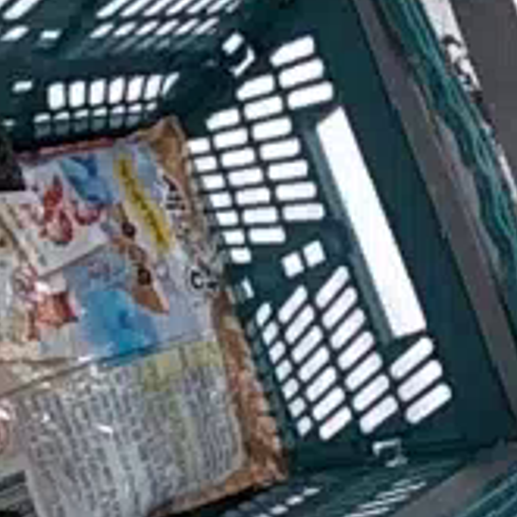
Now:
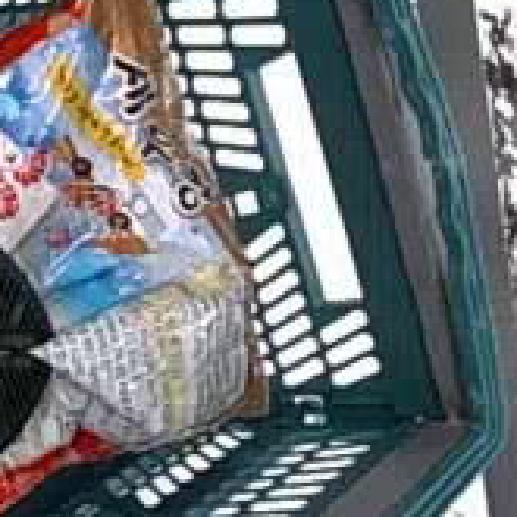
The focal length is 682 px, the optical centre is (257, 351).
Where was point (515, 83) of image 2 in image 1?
out of view
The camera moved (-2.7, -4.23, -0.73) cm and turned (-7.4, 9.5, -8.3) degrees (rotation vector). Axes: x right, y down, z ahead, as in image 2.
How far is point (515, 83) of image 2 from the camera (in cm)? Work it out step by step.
Match in image 1: out of view, so can't triangulate
Depth ≈ 218.4 cm
